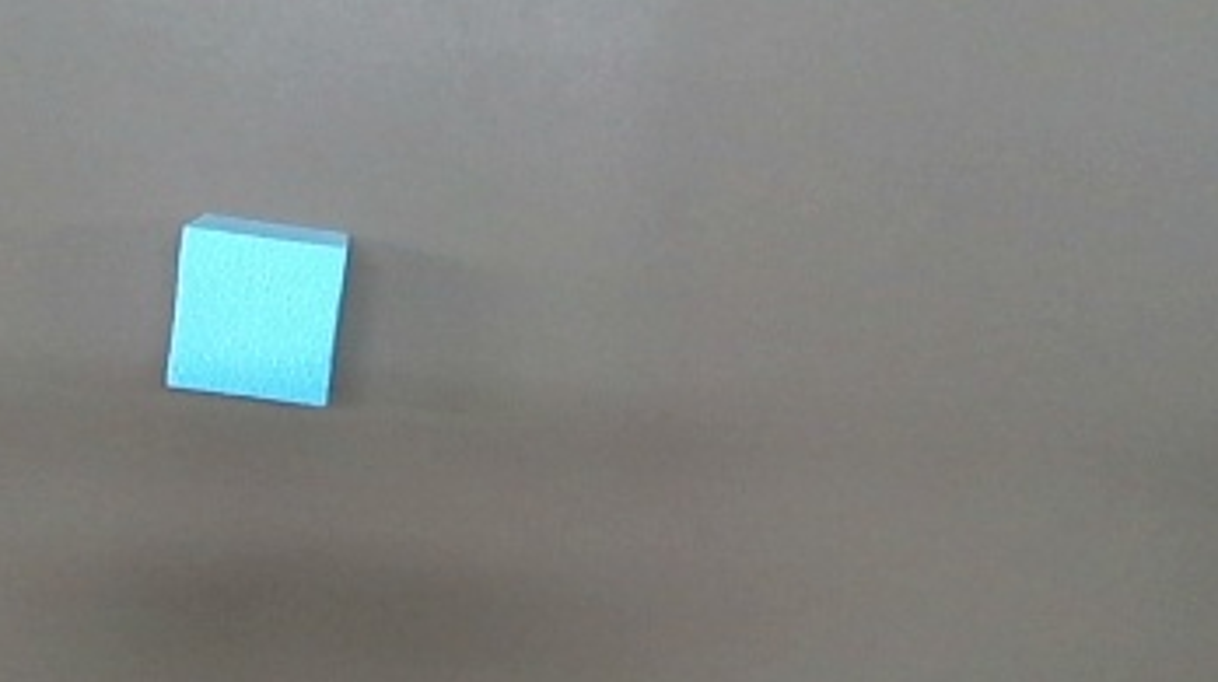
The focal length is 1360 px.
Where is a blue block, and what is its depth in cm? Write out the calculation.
Location: (260, 281)
Endpoints: (246, 397), (267, 224)
Apparent span = sqrt((267 - 246)^2 + (397 - 224)^2) = 174 px
True span: about 6.5 cm
Depth = focal length * true span / apparent span = 1360 * 6.5 / 174 = 50.8 cm
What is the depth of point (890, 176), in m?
0.559
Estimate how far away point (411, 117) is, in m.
0.550
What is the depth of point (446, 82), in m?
0.548
